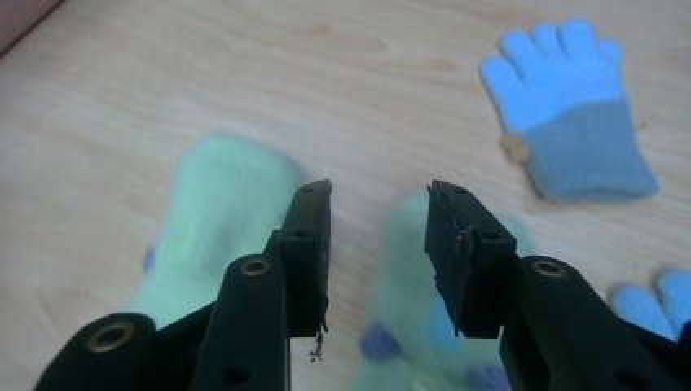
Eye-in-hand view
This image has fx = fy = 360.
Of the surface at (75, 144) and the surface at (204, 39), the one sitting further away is the surface at (204, 39).
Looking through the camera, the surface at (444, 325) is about 162 millimeters away.
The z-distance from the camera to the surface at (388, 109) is 218 millimeters.
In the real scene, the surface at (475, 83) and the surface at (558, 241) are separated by 108 millimeters, point to point.
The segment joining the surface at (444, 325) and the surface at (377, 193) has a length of 75 millimeters.
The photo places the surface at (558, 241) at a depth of 180 millimeters.
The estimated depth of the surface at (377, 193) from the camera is 195 millimeters.
